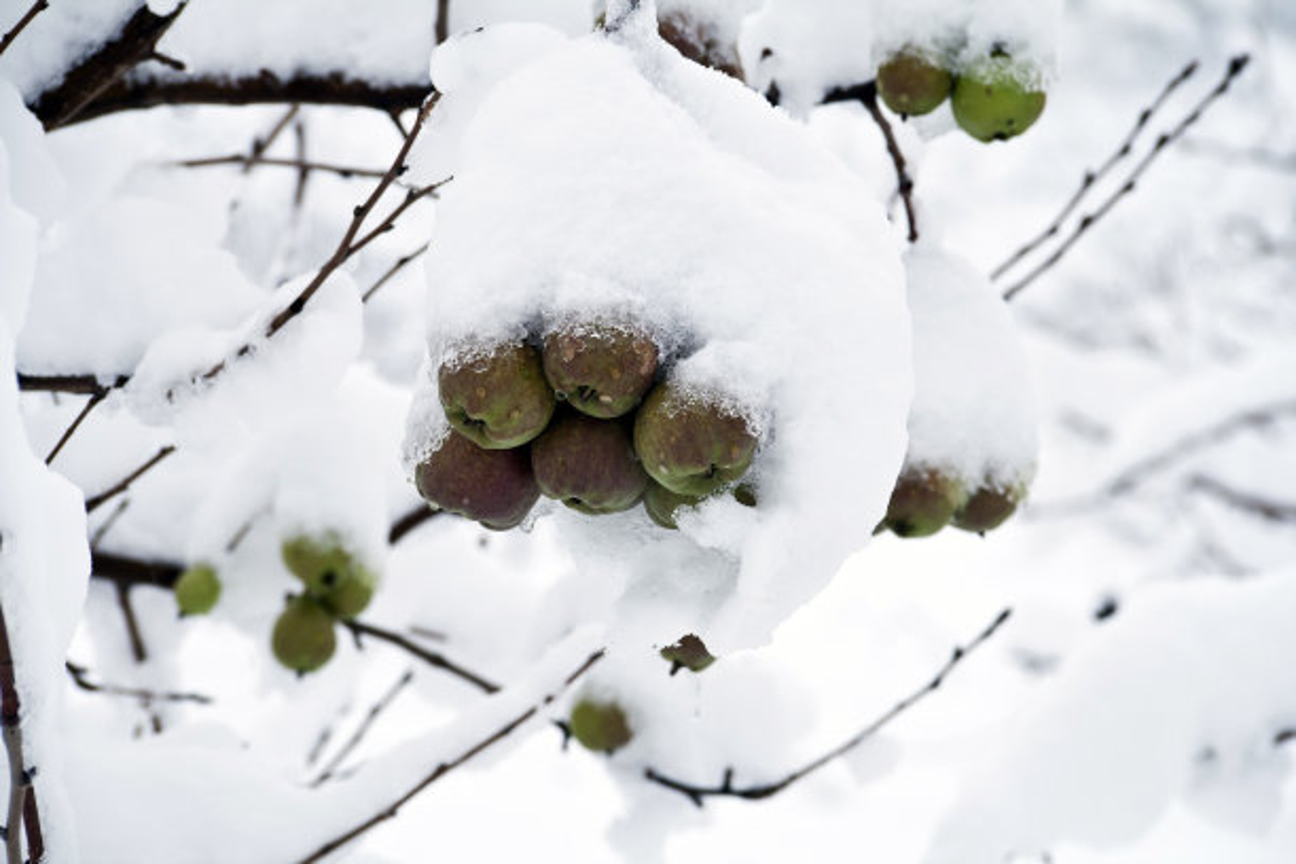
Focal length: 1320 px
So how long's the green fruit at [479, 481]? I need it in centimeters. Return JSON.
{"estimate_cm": 6.5}
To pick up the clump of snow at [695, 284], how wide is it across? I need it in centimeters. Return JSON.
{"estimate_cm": 25.3}
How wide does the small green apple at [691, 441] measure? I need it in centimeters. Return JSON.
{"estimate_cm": 5.8}
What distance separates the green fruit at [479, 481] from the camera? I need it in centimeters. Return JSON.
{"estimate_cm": 68.9}
